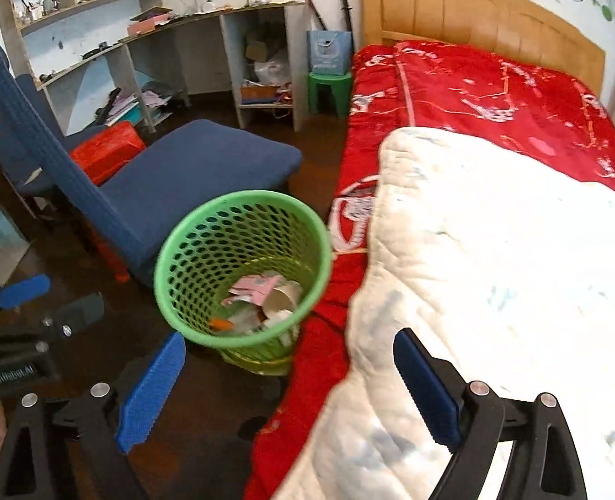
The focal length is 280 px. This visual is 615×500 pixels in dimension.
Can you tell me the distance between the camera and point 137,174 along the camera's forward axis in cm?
57.8

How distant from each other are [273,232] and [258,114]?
141.1 centimetres

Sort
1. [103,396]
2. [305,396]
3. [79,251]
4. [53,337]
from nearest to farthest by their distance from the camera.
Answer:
[103,396]
[53,337]
[305,396]
[79,251]

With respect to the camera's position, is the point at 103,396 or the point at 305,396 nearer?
the point at 103,396

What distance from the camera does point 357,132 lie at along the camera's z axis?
25.20 inches

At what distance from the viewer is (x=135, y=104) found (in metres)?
1.457

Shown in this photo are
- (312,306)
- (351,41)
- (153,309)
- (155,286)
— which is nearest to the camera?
(312,306)

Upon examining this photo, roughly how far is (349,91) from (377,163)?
1275 millimetres

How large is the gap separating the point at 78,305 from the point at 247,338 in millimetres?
213

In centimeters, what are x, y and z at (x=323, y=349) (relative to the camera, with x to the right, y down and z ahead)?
(1.8, 10.8, 29.4)

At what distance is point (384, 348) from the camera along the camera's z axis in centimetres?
22.7

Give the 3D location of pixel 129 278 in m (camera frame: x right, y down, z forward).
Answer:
(-0.676, 0.108, 0.913)

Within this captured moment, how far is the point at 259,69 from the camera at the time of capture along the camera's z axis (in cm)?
134.9

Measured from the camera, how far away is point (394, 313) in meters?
0.242

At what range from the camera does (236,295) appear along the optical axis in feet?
1.814

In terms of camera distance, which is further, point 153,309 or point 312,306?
point 153,309

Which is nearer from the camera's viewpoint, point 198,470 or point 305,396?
point 305,396

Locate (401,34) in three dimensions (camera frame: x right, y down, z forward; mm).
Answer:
(560, -1219, 1193)

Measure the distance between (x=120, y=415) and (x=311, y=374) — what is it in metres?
0.242

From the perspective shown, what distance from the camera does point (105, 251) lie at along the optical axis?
80.8 centimetres

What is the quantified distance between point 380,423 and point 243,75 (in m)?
1.737

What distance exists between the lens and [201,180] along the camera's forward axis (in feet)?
1.777

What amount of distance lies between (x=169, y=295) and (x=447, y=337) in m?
0.374
